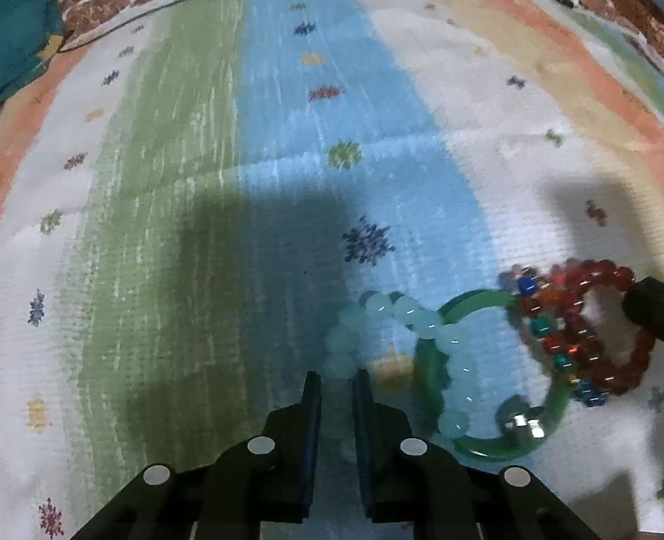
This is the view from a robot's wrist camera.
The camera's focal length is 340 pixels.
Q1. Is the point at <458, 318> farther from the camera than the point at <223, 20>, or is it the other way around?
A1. the point at <223, 20>

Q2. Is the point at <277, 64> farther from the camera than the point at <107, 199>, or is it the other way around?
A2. the point at <277, 64>

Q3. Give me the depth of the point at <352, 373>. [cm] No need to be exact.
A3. 13 cm

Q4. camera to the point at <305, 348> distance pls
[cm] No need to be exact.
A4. 13 cm

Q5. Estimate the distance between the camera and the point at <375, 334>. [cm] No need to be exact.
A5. 13 cm

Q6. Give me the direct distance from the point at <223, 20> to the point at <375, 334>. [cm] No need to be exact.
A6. 34 cm

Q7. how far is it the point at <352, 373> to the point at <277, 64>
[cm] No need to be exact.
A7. 22 cm

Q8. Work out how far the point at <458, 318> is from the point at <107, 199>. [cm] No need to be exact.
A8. 20 cm

